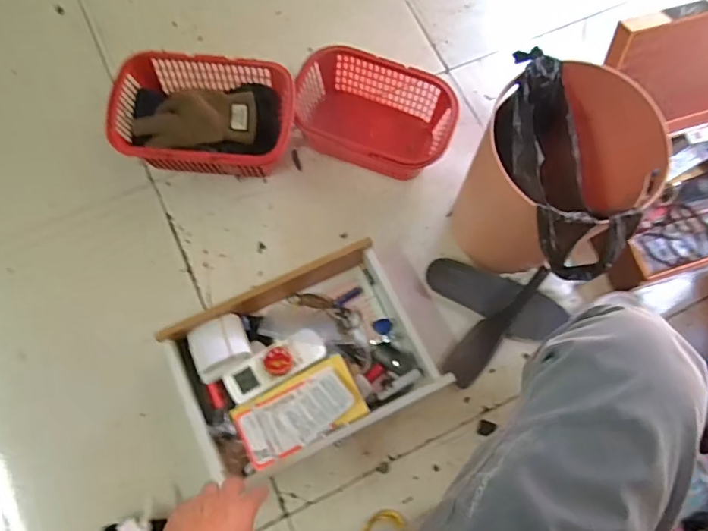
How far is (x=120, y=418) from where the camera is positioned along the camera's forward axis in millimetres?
859

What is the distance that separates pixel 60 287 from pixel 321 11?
2.485 ft

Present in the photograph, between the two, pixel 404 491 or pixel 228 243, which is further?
pixel 228 243

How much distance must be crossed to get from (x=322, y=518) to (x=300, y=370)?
22.9 centimetres

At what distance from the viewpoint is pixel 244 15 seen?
1.084 meters

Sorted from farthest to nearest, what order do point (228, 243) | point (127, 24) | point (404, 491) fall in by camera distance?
1. point (127, 24)
2. point (228, 243)
3. point (404, 491)

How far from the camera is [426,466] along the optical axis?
2.669 feet

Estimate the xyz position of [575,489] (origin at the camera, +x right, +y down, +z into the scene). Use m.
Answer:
(0.143, 0.145, 0.330)

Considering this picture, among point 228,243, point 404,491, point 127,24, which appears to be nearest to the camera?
point 404,491

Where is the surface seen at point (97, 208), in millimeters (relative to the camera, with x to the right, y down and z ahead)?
(-475, -106, 961)

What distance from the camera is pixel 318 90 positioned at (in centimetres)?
95.9

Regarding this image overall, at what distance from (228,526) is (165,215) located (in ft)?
1.894

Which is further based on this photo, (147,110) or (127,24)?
(127,24)

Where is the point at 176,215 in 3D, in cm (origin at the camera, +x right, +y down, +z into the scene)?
(-31.6, -8.9, 92.2)

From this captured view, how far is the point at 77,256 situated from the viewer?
3.048 feet

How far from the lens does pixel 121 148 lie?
85.3cm

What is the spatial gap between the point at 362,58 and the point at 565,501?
800mm

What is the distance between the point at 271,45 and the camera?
105.3 centimetres

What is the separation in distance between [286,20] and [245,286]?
23.19 inches

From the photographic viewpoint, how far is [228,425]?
0.743 meters

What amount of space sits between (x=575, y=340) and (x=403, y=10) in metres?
0.937

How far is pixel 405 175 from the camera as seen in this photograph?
3.082ft

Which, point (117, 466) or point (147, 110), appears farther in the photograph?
point (147, 110)
